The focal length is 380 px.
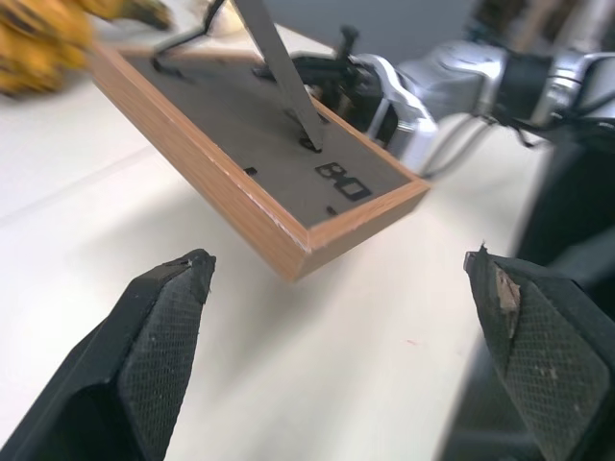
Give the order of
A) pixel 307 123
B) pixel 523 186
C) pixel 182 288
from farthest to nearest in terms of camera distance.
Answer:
pixel 523 186
pixel 307 123
pixel 182 288

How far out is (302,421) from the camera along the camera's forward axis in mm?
246

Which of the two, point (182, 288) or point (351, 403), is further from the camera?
point (351, 403)

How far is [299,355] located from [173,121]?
7.28 inches

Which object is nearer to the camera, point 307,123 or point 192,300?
point 192,300

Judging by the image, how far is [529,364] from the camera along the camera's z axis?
0.074 m

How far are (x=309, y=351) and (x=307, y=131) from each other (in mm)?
161

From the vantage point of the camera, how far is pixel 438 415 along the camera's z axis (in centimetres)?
26.5

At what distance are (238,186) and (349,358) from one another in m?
0.180

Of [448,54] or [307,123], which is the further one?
[448,54]

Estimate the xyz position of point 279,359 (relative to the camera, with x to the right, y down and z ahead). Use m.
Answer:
(-0.019, 0.093, 0.273)

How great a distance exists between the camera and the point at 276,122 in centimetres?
22.3

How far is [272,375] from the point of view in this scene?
10.40 inches

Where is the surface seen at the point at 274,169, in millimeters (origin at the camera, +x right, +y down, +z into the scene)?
(-15, -29, 182)

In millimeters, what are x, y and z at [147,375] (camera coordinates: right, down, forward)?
(-27, 25, 64)

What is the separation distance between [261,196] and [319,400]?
166mm

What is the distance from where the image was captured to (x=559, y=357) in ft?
0.218

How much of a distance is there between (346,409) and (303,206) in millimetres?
162

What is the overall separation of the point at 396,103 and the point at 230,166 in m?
0.166

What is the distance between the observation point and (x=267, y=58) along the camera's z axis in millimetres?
180

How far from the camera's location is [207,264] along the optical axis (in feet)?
0.350

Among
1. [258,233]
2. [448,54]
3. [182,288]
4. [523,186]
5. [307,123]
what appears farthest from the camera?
[523,186]

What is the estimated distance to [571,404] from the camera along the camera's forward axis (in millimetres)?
63
